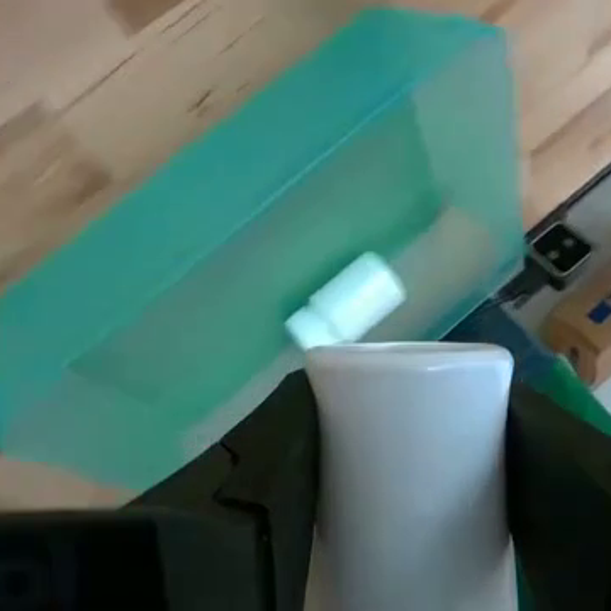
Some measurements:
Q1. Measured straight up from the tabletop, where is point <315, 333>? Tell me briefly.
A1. It's 2.9 cm up.

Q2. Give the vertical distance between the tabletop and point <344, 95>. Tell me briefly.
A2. It's 4.0 cm up.

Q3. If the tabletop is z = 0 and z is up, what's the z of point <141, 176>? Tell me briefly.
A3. Its height is 0.0 cm.

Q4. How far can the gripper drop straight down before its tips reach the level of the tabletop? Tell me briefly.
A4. The drop is 17.9 cm.

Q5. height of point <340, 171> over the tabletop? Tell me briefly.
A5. It's 0.0 cm up.

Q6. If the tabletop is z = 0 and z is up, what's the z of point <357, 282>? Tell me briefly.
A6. Its height is 2.6 cm.

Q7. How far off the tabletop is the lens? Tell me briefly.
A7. It's 22.1 cm up.

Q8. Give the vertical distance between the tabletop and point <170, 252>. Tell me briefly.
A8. It's 5.4 cm up.

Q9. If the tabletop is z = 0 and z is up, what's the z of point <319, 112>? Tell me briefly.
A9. It's 3.8 cm up.

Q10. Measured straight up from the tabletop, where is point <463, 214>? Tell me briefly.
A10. Its height is 2.1 cm.

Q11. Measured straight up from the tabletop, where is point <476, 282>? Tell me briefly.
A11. Its height is 6.4 cm.

